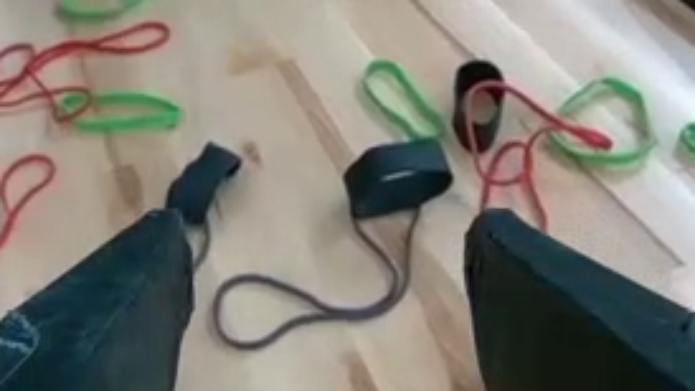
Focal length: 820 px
Which sits closer to the camera, pixel (569, 24) or pixel (526, 316), in this frame? Pixel (526, 316) is in front.
Work out how far pixel (584, 206) is from the camera's viewpoint. Roughly 398 millimeters.
How far off is pixel (135, 107) from whoever took this picture? About 462 millimeters from the camera.
What is the distance between the camera and pixel (173, 272)? I'd estimate 95 millimeters.
Is pixel (270, 123) in excess of 200 millimeters from the lens? Yes.
